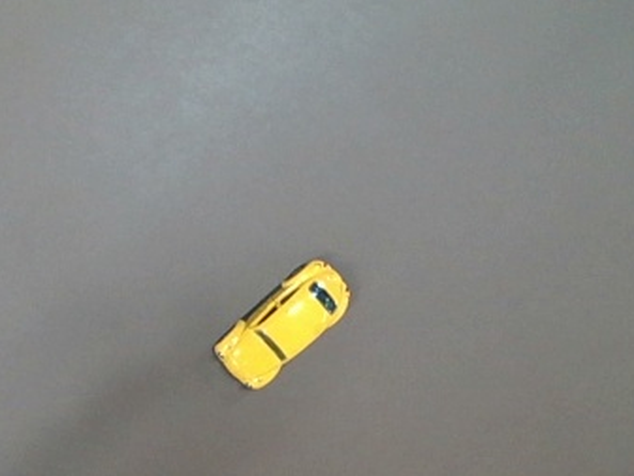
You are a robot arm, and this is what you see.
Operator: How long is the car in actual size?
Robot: Approximately 10.9 centimetres
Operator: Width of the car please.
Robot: Approximately 4.6 centimetres
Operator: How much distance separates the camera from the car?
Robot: Approximately 52.0 centimetres
